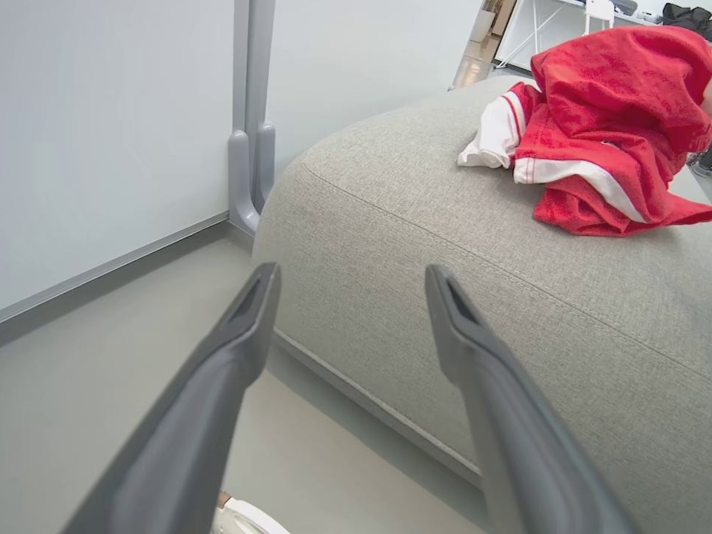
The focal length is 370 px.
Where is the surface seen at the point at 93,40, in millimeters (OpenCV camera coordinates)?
(-285, -247, 363)

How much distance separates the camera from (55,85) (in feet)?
1.165

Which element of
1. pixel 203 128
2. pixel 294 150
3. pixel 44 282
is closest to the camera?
pixel 44 282

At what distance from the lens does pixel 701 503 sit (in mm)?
286

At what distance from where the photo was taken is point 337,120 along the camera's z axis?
83.2cm

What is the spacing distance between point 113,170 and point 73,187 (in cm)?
5.3

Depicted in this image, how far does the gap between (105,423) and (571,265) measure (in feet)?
1.781

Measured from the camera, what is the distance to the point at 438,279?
9.9 centimetres

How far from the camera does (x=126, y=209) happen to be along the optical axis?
0.504 m

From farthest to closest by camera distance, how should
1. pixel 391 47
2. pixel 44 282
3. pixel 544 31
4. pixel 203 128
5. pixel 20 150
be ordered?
pixel 544 31, pixel 391 47, pixel 203 128, pixel 44 282, pixel 20 150

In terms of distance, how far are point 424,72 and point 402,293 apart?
97.1 centimetres

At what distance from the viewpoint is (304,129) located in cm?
75.4

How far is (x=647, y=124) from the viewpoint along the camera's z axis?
0.315 metres

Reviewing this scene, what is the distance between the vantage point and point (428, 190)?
1.152 feet

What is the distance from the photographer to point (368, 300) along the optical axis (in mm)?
355

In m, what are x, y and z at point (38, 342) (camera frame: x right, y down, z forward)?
(-0.448, 0.107, 0.483)

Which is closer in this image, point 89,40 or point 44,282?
point 89,40

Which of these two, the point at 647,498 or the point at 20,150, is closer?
the point at 647,498

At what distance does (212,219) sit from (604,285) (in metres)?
0.604

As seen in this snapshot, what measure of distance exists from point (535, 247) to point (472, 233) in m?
0.054

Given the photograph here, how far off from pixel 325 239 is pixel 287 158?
463mm

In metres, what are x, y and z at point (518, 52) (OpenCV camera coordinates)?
(1.567, -2.073, 3.427)

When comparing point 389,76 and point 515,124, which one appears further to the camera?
point 389,76
